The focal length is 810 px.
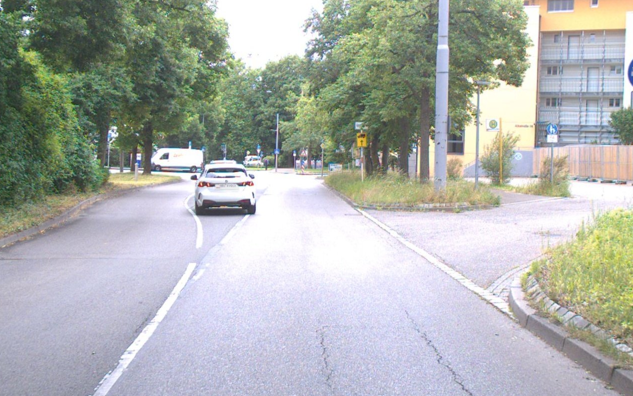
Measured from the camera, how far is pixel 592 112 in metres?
70.6

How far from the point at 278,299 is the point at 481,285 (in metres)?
2.83

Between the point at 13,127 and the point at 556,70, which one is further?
the point at 556,70

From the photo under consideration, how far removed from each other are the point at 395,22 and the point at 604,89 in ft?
150

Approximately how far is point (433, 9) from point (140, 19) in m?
11.6

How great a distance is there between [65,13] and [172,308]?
10.8m

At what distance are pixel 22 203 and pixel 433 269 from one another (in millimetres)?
12438

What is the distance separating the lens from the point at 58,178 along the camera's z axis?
25.3m

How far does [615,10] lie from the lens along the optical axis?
67.5 metres

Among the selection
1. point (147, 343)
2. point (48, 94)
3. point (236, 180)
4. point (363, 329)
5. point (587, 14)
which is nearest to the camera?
point (147, 343)

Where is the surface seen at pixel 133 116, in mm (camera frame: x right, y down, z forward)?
(-10101, -4267, 44365)

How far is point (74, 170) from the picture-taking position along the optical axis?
98.4 feet

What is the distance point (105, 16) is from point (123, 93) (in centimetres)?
1680

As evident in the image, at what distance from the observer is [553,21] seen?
231ft

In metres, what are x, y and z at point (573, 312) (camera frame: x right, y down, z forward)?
(2.35, 0.99, 7.41)

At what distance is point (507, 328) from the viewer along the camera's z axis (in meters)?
7.76

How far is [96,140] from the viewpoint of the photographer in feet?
120

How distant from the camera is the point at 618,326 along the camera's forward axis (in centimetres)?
686

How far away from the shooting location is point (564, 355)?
6.65m

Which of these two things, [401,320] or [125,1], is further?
[125,1]

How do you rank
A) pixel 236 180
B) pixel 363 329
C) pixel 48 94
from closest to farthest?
pixel 363 329 → pixel 48 94 → pixel 236 180

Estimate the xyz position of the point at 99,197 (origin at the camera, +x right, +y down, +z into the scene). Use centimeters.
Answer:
(-872, -1, 3238)

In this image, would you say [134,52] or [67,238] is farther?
[134,52]
